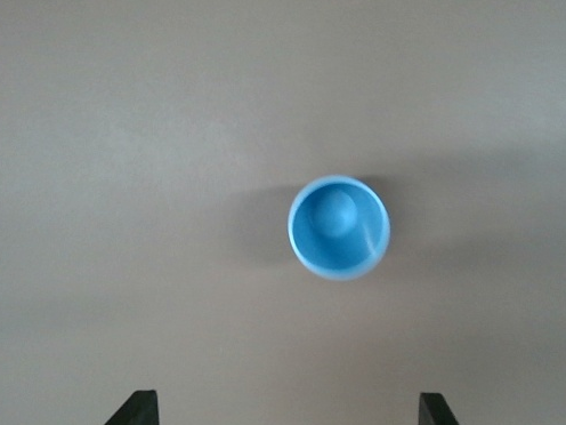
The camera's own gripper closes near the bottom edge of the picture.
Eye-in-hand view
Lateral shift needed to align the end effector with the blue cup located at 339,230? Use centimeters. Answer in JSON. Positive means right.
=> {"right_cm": 3.2}
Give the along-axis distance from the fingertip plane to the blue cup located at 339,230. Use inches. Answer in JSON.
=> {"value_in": 10.8}
